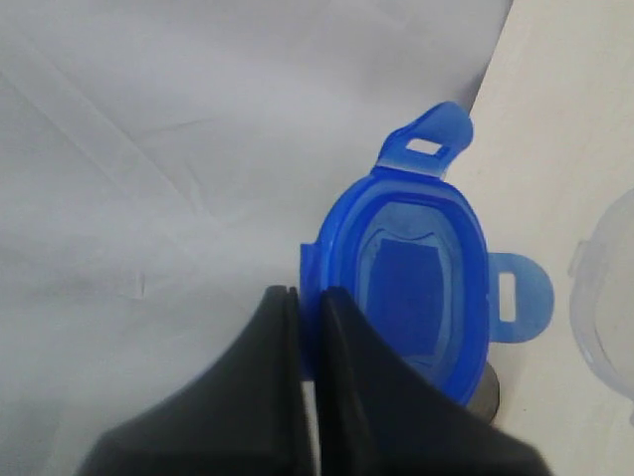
Could you estimate how far the point at 96,147 is from the camera (centimetres)? Number only.
39.8
What's the 3D distance the point at 23,178 to the point at 96,147 (centimetres)? Number only.
5.8
Camera-wise, the point at 23,178 or the point at 202,243, which is closer?
point at 23,178
Find the distance between the point at 57,18 and the camera. (in centimetres) Number only.
36.6
